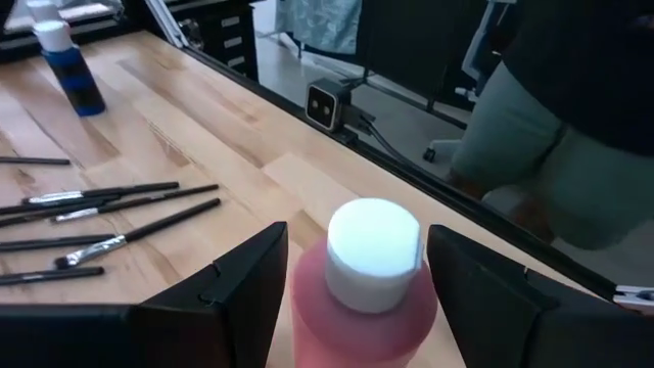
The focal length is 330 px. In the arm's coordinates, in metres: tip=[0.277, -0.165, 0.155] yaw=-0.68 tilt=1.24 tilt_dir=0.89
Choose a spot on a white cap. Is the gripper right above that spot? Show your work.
White cap: pixel (373, 265)
Where the gripper would land: (359, 244)
Gap right in the image ~ 0.003 m
Gap up in the image ~ -0.016 m
Image right, in the arm's axes = (cos(yaw), sin(yaw)) = (cos(-0.68), sin(-0.68)) = (0.778, -0.629)
Image up, in the arm's axes = (-sin(yaw), cos(yaw)) = (0.629, 0.778)
Move = gap right * image right + gap up * image up = 0.003 * (0.778, -0.629) + (-0.016) * (0.629, 0.778) = (-0.008, -0.014) m
New position = tip + move = (0.277, -0.165) + (-0.008, -0.014) = (0.269, -0.179) m
Distance to move = sqrt((-0.008)**2 + (-0.014)**2) = 0.016 m
Lined up (within 0.02 m)? 0.016 < 0.02, so yes
